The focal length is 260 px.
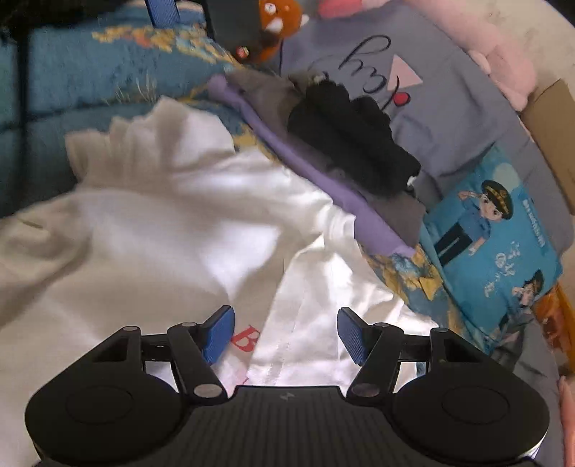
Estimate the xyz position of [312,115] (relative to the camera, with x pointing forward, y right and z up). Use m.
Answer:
(0.275, 0.028, 0.152)

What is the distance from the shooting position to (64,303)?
9.9 cm

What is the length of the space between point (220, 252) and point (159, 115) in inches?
6.43

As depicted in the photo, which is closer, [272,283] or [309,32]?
[272,283]

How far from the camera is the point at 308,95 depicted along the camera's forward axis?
0.293m

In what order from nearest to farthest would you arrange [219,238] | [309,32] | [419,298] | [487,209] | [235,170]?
[219,238], [235,170], [419,298], [487,209], [309,32]

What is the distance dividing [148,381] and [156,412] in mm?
12

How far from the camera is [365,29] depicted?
0.507m

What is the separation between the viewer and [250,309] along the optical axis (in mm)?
175

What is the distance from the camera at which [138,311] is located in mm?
126

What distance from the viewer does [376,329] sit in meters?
0.096

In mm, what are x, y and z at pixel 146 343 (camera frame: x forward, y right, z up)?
(80, -50, -33)

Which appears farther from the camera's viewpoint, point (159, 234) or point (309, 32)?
point (309, 32)

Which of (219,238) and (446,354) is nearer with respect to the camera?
(446,354)

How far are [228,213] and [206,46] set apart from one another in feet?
1.702

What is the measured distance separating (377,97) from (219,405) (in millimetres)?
693

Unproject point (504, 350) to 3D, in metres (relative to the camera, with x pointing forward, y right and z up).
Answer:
(0.458, 0.532, -0.249)

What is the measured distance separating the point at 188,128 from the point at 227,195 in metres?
0.081

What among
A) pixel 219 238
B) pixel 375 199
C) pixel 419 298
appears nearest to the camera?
pixel 219 238

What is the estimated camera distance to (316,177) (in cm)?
29.9

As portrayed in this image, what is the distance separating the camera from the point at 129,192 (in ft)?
0.506

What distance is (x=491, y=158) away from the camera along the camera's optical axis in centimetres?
48.0

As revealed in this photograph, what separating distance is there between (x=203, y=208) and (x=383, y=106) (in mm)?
572
